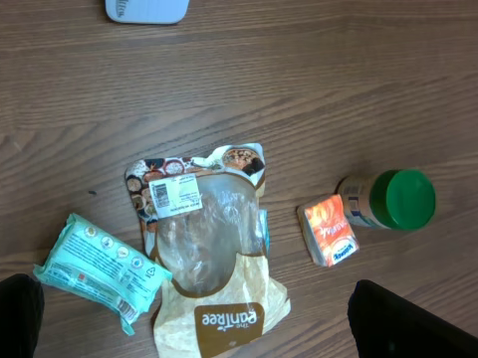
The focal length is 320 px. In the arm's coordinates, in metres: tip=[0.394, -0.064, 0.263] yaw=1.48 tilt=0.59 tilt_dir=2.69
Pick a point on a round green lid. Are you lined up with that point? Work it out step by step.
Round green lid: at (403, 192)
Where the gripper would land: (134, 232)
Gap right in the image ~ 0.276 m
Gap up in the image ~ 0.045 m
Image right, in the arm's axes = (cos(yaw), sin(yaw)) = (cos(1.48), sin(1.48)) = (0.091, 0.996)
Image up, in the arm's axes = (-sin(yaw), cos(yaw)) = (-0.996, 0.091)
Move = gap right * image right + gap up * image up = 0.276 * (0.091, 0.996) + 0.045 * (-0.996, 0.091) = (-0.020, 0.279) m
New position = tip + move = (0.394, -0.064) + (-0.020, 0.279) = (0.374, 0.215) m
Length of the move = sqrt((-0.020)**2 + 0.279**2) = 0.280 m
Lined up (within 0.02 m)? 0.280 >= 0.02, so no
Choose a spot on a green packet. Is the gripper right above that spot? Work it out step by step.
Green packet: at (96, 268)
Where the gripper would land: (134, 232)
Gap right in the image ~ -0.039 m
Gap up in the image ~ -0.034 m
Image right, in the arm's axes = (cos(yaw), sin(yaw)) = (cos(1.48), sin(1.48)) = (0.091, 0.996)
Image up, in the arm's axes = (-sin(yaw), cos(yaw)) = (-0.996, 0.091)
Move = gap right * image right + gap up * image up = -0.039 * (0.091, 0.996) + (-0.034) * (-0.996, 0.091) = (0.030, -0.042) m
New position = tip + move = (0.394, -0.064) + (0.030, -0.042) = (0.424, -0.106) m
Length of the move = sqrt(0.030**2 + (-0.042)**2) = 0.052 m
Lined up (within 0.02 m)? 0.052 >= 0.02, so no
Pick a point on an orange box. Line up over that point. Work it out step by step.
Orange box: at (328, 234)
Where the gripper would land: (134, 232)
Gap right in the image ~ 0.223 m
Gap up in the image ~ -0.002 m
Image right, in the arm's axes = (cos(yaw), sin(yaw)) = (cos(1.48), sin(1.48)) = (0.091, 0.996)
Image up, in the arm's axes = (-sin(yaw), cos(yaw)) = (-0.996, 0.091)
Move = gap right * image right + gap up * image up = 0.223 * (0.091, 0.996) + (-0.002) * (-0.996, 0.091) = (0.022, 0.222) m
New position = tip + move = (0.394, -0.064) + (0.022, 0.222) = (0.416, 0.158) m
Length of the move = sqrt(0.022**2 + 0.222**2) = 0.223 m
Already lined up (within 0.02 m)? 0.223 >= 0.02, so no
